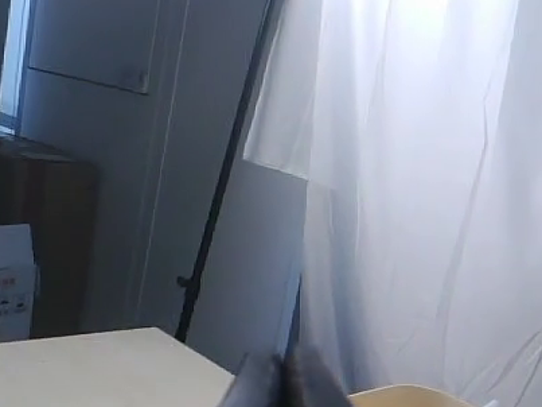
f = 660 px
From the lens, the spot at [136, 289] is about 205 centimeters away.
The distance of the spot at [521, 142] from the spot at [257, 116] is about 57 centimeters.
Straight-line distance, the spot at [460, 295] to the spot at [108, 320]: 144 centimeters.
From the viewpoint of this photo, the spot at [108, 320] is 216 centimeters away.
